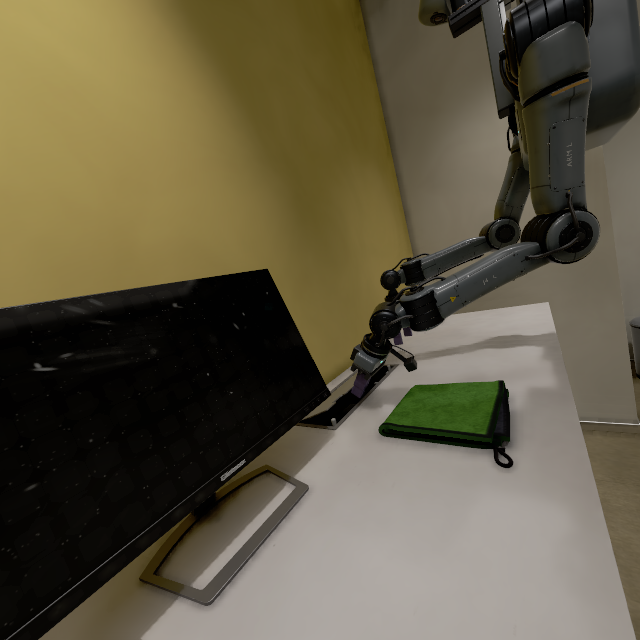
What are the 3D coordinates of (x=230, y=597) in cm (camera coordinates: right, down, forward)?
(-10.2, 31.5, 33.6)

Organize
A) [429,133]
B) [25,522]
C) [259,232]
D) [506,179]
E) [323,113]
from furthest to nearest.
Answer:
[429,133]
[323,113]
[506,179]
[259,232]
[25,522]

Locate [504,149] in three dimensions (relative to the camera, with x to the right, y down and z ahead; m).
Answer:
(0.902, -0.834, 1.446)

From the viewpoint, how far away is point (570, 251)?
532mm

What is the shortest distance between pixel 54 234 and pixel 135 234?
0.12 metres

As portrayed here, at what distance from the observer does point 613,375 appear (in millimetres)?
1422

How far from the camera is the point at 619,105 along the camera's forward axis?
1.755ft

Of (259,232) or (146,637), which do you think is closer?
(146,637)

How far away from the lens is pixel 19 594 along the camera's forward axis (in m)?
0.25

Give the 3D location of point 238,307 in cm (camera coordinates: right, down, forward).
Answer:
(-14.6, -2.2, 52.9)

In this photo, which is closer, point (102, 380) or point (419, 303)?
point (102, 380)

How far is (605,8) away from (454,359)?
0.76 meters

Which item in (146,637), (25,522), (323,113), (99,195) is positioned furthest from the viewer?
(323,113)

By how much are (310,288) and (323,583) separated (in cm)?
74.4

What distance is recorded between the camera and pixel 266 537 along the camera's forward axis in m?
0.40

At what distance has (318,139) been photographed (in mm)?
1114

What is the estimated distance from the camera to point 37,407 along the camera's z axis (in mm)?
299

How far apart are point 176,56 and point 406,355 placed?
1.03m

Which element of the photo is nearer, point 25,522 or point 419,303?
point 25,522

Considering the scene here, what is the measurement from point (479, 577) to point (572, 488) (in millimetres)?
174

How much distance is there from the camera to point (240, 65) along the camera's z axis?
32.85 inches

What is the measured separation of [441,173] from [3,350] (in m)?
1.85

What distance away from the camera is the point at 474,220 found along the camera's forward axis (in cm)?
158.9
